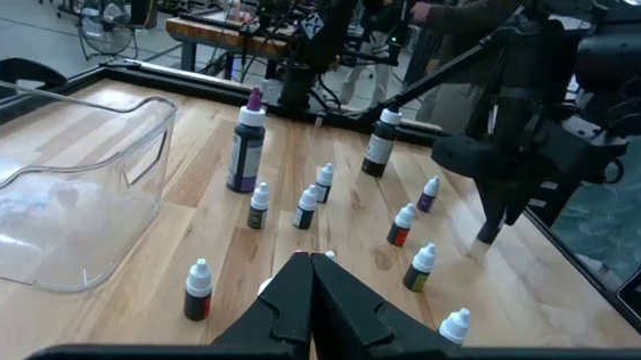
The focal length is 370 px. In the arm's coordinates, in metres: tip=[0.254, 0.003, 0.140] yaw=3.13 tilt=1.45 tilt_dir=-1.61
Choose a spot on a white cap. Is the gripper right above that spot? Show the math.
White cap: at (201, 275)
Spot straight below the gripper: below the picture
Error right in the picture ≈ -0.048 m
Error up in the picture ≈ 0.112 m
Picture right, in the arm's axes = (cos(yaw), sin(yaw)) = (cos(3.13), sin(3.13)) = (-1.000, 0.012)
Picture up, in the arm's axes = (-sin(yaw), cos(yaw)) = (-0.012, -1.000)
Move = error right · picture right + error up · picture up = -0.048 · (-1.000, 0.012) + 0.112 · (-0.012, -1.000) = (0.047, -0.113) m
New position = tip + move = (0.254, 0.003) + (0.047, -0.113) = (0.301, -0.110) m
Length of the move = √(0.047² + (-0.113)²) = 0.122 m
Lined up (within 0.02 m)? 0.122 ≥ 0.02, so no
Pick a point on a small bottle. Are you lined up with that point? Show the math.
Small bottle: at (419, 269)
Spot straight below the gripper: below the picture
Error right in the picture ≈ 0.135 m
Error up in the picture ≈ 0.181 m
Picture right, in the arm's axes = (cos(yaw), sin(yaw)) = (cos(3.13), sin(3.13)) = (-1.000, 0.012)
Picture up, in the arm's axes = (-sin(yaw), cos(yaw)) = (-0.012, -1.000)
Move = error right · picture right + error up · picture up = 0.135 · (-1.000, 0.012) + 0.181 · (-0.012, -1.000) = (-0.137, -0.179) m
New position = tip + move = (0.254, 0.003) + (-0.137, -0.179) = (0.117, -0.176) m
Length of the move = √((-0.137)² + (-0.179)²) = 0.225 m
Lined up (within 0.02 m)? 0.225 ≥ 0.02, so no
